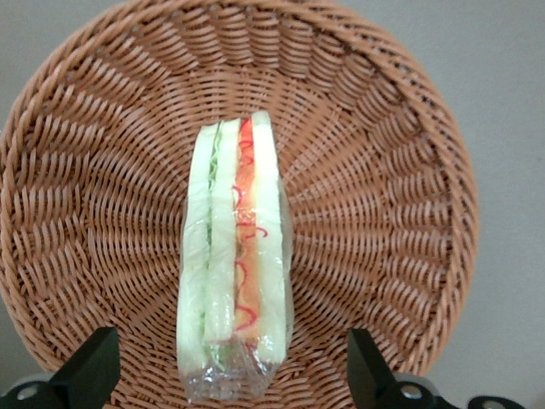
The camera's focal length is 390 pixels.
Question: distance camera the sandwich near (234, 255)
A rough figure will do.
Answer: 182 mm

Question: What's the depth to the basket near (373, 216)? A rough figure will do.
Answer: 268 mm

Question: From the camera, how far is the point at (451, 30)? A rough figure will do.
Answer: 267 mm

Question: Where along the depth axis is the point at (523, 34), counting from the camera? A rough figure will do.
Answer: 267 mm

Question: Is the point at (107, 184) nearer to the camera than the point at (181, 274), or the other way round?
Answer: the point at (181, 274)

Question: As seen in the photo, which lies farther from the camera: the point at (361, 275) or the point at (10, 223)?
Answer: the point at (361, 275)

